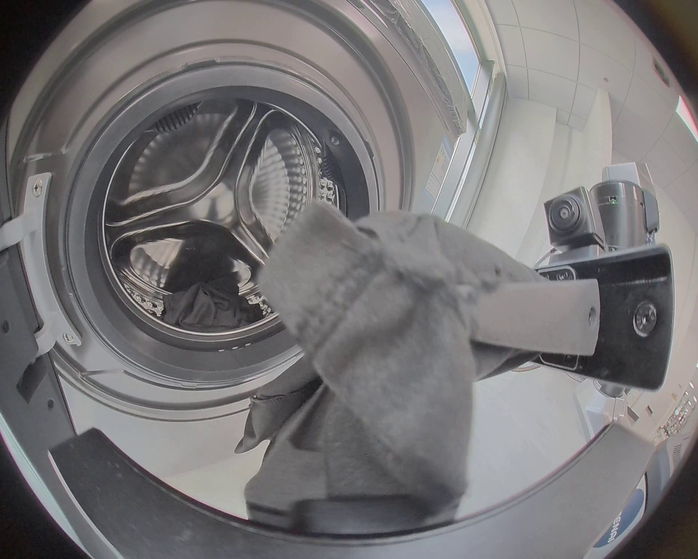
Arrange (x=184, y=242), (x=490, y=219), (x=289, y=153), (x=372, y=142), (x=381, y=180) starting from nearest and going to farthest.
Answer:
(x=372, y=142)
(x=381, y=180)
(x=184, y=242)
(x=289, y=153)
(x=490, y=219)

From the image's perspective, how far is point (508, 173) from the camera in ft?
4.809

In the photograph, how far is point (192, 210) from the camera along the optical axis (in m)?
0.284

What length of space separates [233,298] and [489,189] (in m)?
2.420

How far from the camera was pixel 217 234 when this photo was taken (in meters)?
0.348

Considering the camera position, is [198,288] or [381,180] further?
[198,288]

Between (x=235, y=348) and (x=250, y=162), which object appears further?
(x=250, y=162)

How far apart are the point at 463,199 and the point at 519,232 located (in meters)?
0.743

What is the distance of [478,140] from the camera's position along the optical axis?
1.398m

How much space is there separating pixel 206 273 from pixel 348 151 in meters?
0.404

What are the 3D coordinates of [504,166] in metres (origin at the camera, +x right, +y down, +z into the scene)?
(1.687, -1.235, 1.466)

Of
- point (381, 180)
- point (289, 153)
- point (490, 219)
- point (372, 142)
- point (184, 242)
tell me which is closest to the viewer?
point (372, 142)

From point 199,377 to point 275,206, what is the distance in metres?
0.391

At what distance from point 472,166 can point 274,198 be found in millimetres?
2038

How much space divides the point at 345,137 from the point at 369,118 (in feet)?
0.146

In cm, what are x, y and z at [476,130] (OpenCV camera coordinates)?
(129.3, -150.8, 134.2)

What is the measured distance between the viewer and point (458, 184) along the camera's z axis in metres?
1.572

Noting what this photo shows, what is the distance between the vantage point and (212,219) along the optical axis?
0.320 m

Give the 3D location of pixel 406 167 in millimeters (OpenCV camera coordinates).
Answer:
(78, -150, 222)

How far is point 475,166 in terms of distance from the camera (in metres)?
1.495

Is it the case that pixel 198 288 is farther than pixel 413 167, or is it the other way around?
pixel 198 288

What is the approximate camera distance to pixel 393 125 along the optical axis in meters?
0.174

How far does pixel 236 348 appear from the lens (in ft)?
0.787
